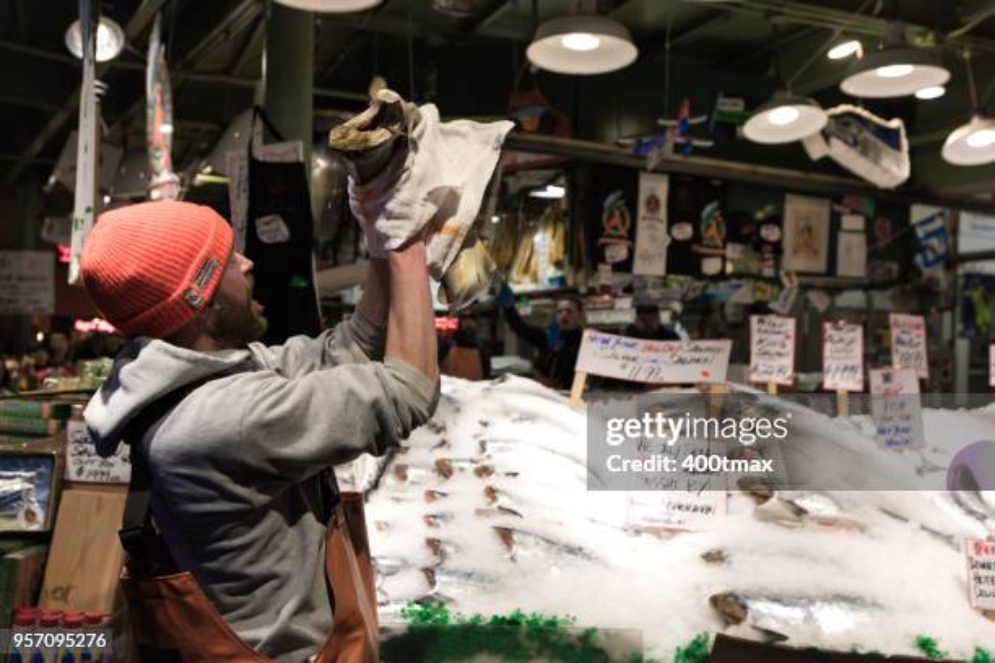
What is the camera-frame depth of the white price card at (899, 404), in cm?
251.0
